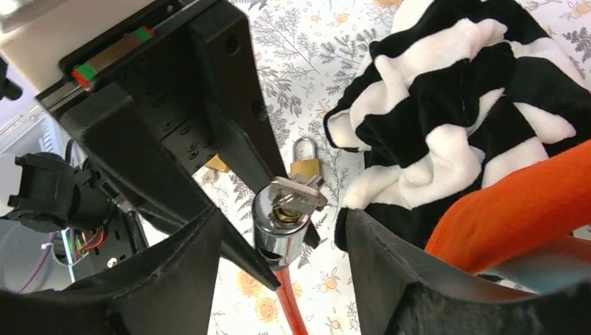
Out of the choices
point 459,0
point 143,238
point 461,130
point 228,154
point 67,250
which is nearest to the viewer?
point 228,154

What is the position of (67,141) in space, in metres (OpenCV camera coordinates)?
(-0.395, -0.045, 0.624)

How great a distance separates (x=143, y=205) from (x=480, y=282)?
0.493ft

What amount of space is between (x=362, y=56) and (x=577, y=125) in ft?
0.84

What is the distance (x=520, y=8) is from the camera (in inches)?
16.14

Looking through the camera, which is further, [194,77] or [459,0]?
[459,0]

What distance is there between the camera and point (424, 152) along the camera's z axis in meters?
0.33

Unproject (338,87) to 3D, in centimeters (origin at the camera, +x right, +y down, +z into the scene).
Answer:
(5.5, -10.3, 48.1)

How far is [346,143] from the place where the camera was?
416 mm

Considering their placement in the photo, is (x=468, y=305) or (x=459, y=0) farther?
(x=459, y=0)

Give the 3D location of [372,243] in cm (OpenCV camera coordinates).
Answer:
(2.2, 2.2, 10.7)

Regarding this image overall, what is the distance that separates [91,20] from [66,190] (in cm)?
40.2

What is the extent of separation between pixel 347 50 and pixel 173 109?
381mm

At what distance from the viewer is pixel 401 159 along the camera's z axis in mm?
332

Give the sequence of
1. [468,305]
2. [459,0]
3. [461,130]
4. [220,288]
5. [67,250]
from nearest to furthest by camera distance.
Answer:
[468,305], [461,130], [459,0], [220,288], [67,250]

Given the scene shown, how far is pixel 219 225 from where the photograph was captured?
143 mm

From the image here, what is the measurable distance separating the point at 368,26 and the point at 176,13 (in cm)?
40.8

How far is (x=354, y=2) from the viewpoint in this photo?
0.51 m

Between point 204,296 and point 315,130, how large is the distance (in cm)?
37.0

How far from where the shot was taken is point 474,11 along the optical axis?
0.37 metres

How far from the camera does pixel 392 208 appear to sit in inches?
13.98

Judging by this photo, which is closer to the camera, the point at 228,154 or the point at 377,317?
the point at 377,317

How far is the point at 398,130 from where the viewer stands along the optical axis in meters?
0.34
